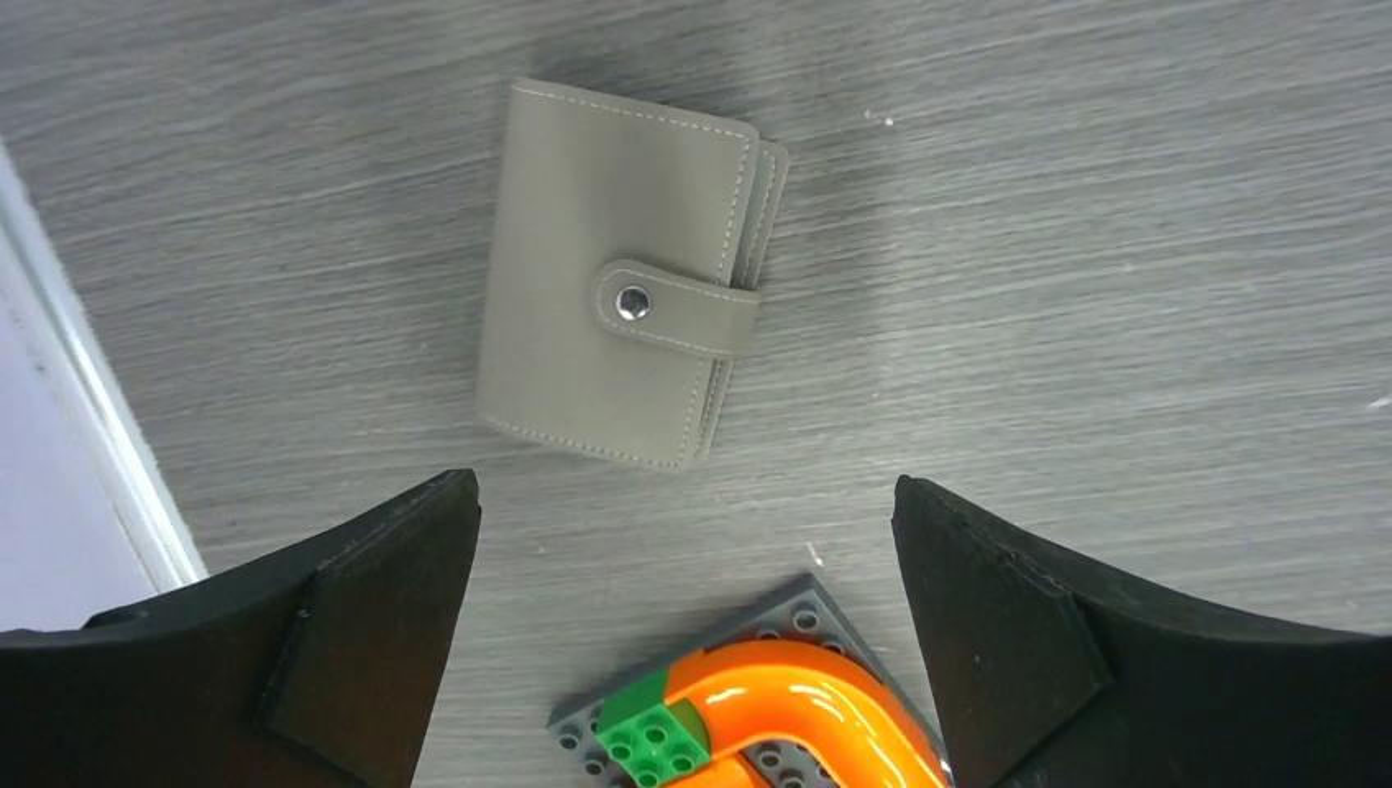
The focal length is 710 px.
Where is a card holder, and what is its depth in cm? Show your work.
Pixel: (641, 189)
Endpoints: (586, 452), (653, 106)
Size in the image = √((653 − 586)² + (452 − 106)²) = 352 px
Actual size ≈ 10.2 cm
Distance = focal length × actual size / size in the image = 710 × 10.2 / 352 = 20.6 cm
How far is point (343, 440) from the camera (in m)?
0.257
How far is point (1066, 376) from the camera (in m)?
0.221
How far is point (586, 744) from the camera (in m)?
0.281
